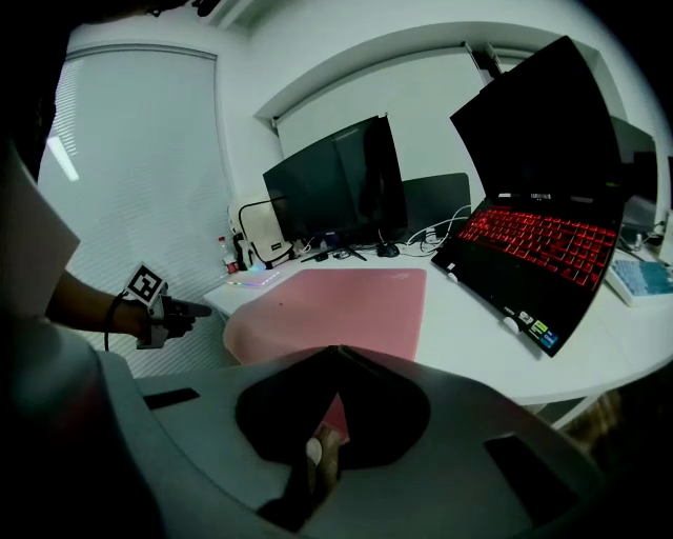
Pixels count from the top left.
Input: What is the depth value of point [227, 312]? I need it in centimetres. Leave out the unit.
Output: 42.4
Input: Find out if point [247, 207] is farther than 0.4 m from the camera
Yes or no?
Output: Yes
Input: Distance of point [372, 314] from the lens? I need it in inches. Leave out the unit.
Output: 11.0
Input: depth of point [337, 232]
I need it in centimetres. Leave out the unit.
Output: 64.0
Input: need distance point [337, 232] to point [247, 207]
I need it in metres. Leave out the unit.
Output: 0.446
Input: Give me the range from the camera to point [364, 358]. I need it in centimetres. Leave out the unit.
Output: 8.6
